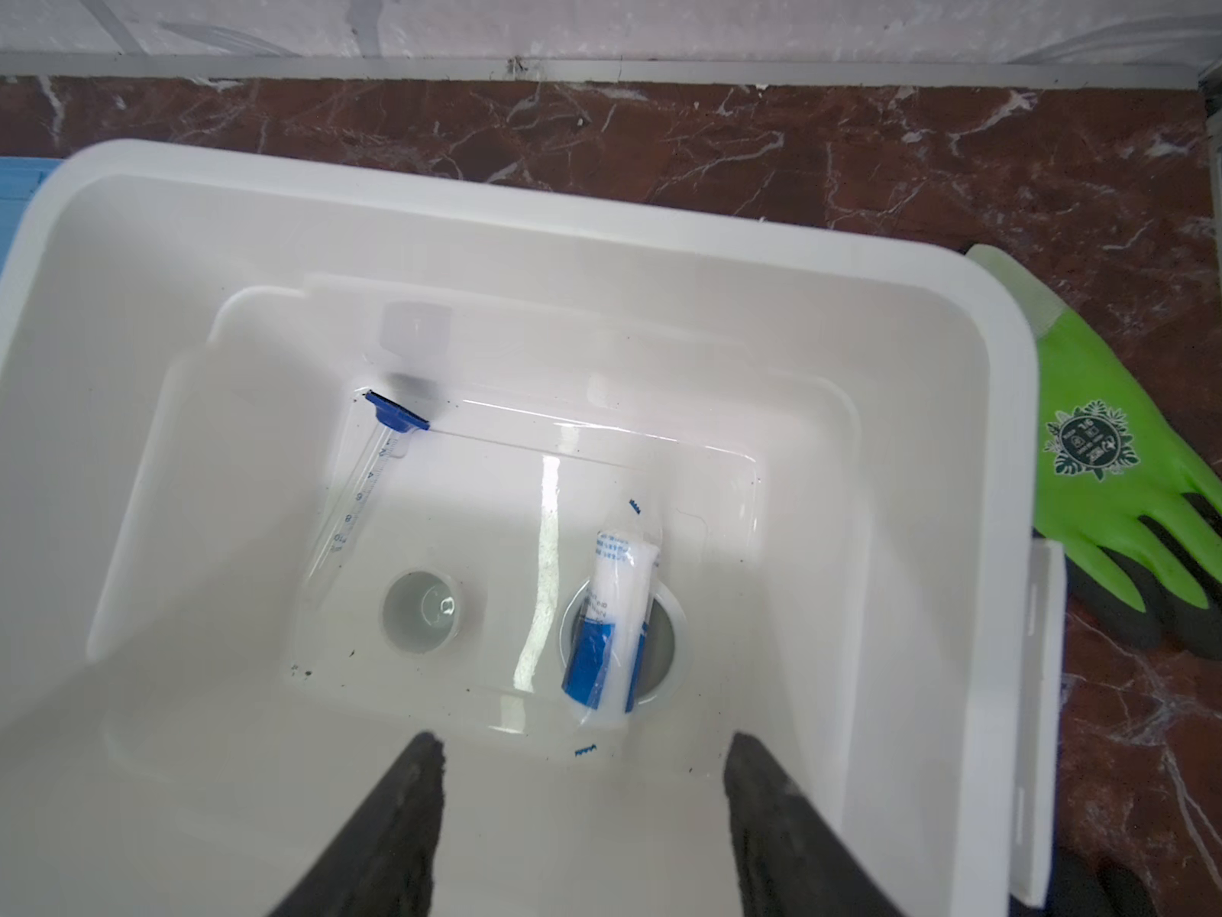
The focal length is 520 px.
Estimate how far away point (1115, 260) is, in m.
0.32
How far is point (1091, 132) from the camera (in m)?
0.33
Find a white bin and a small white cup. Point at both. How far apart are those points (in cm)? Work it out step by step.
White bin: pixel (131, 733), depth ≈ 22.4 cm
Small white cup: pixel (421, 600), depth ≈ 28.3 cm
Gap in the image plane ≈ 11.6 cm
Depth gap = 28.3 − 22.4 = 5.9 cm
Distance = √(gap in the image plane² + depth gap²) = √(11.6² + 5.9²) = 13.0 cm
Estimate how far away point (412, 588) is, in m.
0.28
